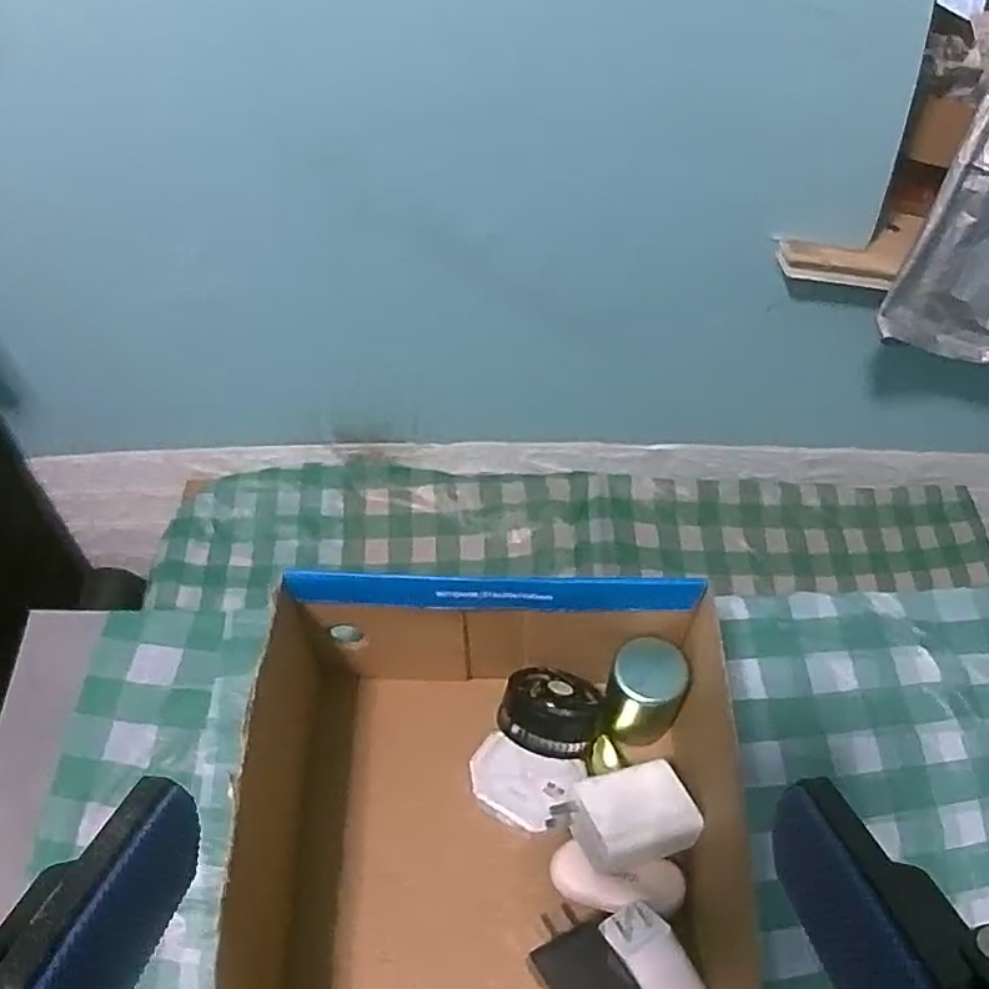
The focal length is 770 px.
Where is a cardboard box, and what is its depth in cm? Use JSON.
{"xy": [287, 852], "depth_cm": 38.4}
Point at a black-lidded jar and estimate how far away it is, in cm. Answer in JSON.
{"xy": [550, 708], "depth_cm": 41.0}
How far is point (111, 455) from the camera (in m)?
0.989
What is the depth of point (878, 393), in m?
0.874
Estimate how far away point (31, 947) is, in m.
0.066
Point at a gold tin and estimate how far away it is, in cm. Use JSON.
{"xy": [646, 692], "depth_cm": 39.9}
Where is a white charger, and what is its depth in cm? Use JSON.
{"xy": [637, 814], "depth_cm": 36.7}
